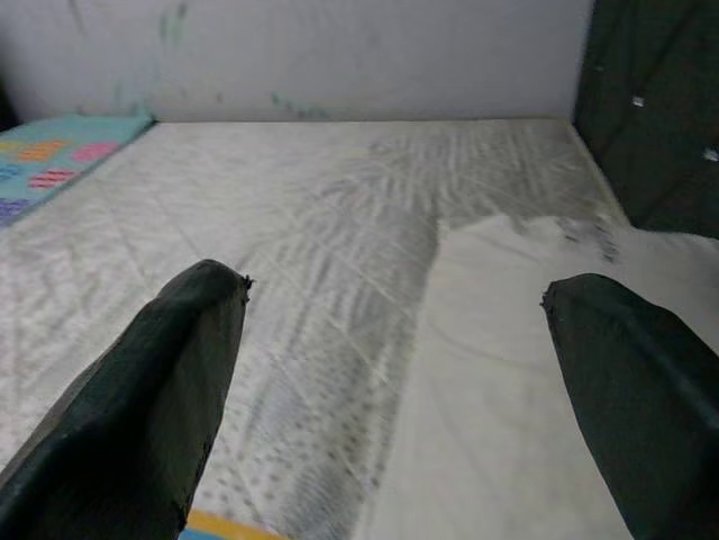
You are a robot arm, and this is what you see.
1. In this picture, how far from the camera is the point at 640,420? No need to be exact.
about 7 cm
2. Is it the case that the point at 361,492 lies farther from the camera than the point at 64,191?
no
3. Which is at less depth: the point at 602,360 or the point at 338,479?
the point at 602,360
